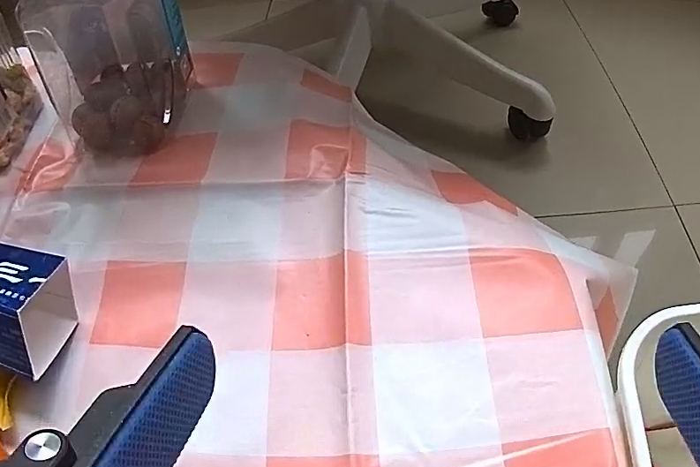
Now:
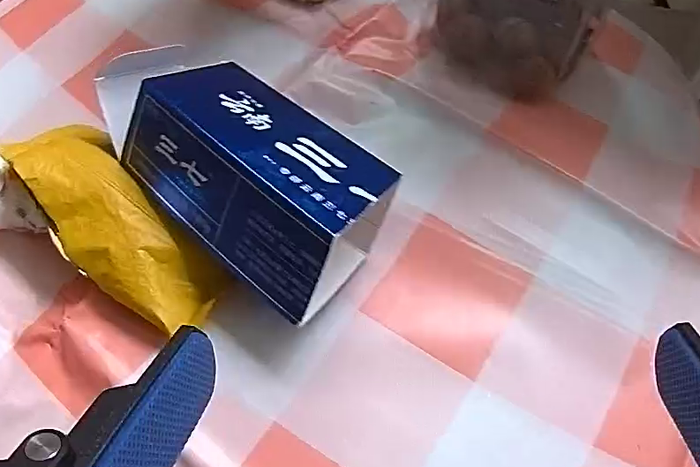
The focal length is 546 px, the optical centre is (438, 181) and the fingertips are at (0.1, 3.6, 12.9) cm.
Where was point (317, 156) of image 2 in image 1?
[10, 270]
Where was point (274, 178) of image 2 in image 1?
out of view
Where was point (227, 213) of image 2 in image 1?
out of view
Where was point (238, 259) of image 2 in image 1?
out of view
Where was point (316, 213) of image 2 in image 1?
[8, 303]
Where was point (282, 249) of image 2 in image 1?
[4, 334]
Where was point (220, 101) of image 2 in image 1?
out of view
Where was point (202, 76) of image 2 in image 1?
out of view
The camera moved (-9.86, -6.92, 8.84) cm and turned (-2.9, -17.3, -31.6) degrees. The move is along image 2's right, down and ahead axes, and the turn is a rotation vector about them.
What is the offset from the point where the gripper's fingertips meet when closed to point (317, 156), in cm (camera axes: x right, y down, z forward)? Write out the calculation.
In image 1: (10, 270)
Lens distortion: too large to triangulate
Estimated depth: about 20.8 cm
Right of the camera = (x - centre x) * depth / focal length = (317 - 438) * 20.8 / 546 = -4.6 cm
Down from the camera = (y - centre y) * depth / focal length = (156 - 181) * 20.8 / 546 = -1.0 cm
From the fingertips = (right, down, depth) - fingertips = (-4.6, -1.0, 20.8) - (0.1, 3.6, 12.9) = (-4.7, -4.6, 7.9) cm
Would the fingertips close on that exact spot? no
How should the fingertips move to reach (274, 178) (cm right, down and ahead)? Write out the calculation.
In image 1: out of view, so can't triangulate
Estimated depth: about 18.6 cm
Right of the camera: about -5.8 cm
Down from the camera: about -0.1 cm
From the fingertips = (right, down, depth) - fingertips = (-5.8, -0.1, 18.6) - (0.1, 3.6, 12.9) = (-5.9, -3.7, 5.7) cm
Would the fingertips close on that exact spot? no
